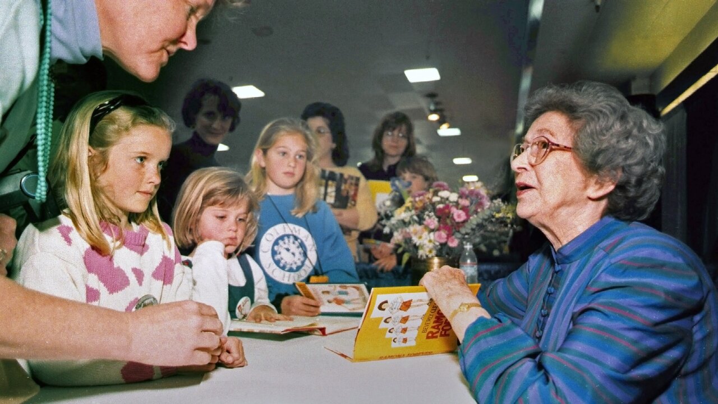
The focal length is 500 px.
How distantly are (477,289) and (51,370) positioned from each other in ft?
3.63

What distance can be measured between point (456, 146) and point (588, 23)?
1.09m

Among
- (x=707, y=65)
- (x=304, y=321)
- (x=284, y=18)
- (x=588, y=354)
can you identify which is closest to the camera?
(x=588, y=354)

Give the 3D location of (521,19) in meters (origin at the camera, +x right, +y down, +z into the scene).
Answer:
(0.88, -0.99, 2.74)

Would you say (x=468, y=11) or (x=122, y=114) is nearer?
(x=122, y=114)

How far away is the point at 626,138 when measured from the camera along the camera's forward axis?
128cm

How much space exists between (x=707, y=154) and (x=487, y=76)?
53.0 inches

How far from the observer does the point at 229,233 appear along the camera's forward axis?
6.75 feet

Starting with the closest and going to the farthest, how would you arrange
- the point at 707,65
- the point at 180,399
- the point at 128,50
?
1. the point at 180,399
2. the point at 128,50
3. the point at 707,65

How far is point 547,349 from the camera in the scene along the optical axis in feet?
3.79

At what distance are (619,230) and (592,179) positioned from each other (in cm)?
16

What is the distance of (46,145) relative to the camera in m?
0.98

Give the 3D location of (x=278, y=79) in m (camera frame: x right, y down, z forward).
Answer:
(-0.40, -0.61, 2.49)

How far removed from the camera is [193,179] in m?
2.10

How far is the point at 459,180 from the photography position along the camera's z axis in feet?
8.88

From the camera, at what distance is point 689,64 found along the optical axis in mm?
2959

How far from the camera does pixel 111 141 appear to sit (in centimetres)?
142

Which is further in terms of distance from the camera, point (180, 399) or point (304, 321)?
point (304, 321)

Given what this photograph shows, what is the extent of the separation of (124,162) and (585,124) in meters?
1.27

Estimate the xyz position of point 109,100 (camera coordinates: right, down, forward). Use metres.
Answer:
(-0.72, -0.29, 1.46)

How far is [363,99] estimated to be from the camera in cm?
271

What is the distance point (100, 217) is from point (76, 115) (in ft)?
0.96

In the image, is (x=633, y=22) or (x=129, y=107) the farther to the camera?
(x=633, y=22)
